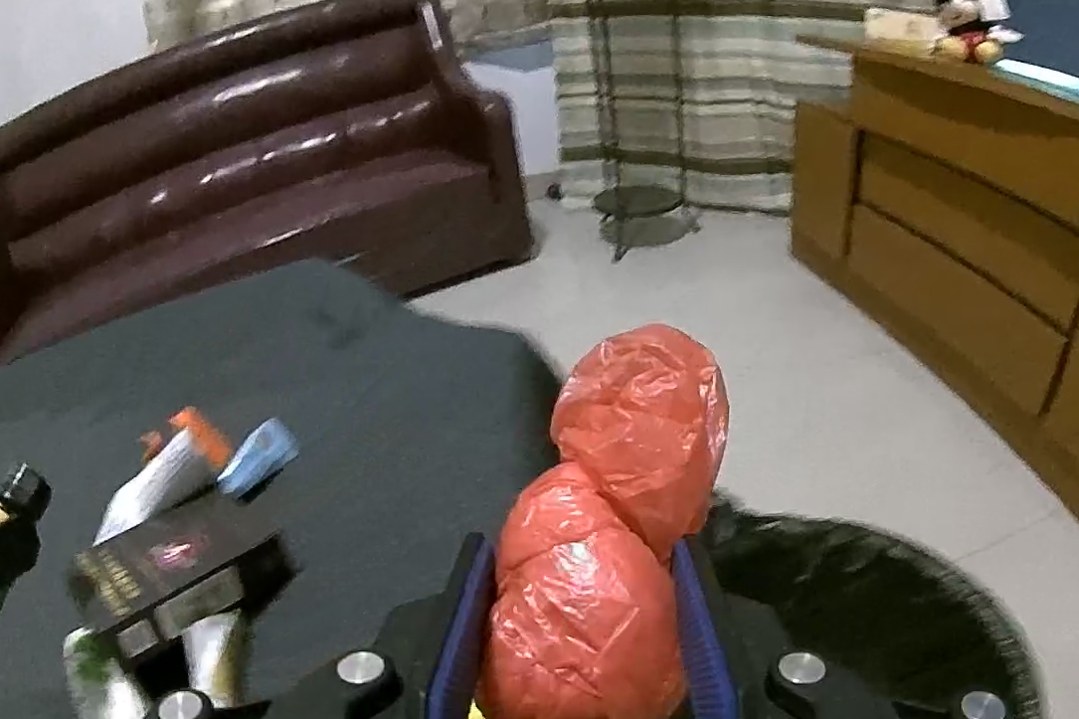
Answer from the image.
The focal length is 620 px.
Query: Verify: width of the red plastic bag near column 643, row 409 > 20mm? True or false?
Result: True.
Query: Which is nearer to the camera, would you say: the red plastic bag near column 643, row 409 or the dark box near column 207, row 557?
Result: The red plastic bag is closer to the camera.
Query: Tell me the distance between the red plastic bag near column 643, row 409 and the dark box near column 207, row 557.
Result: approx 164mm
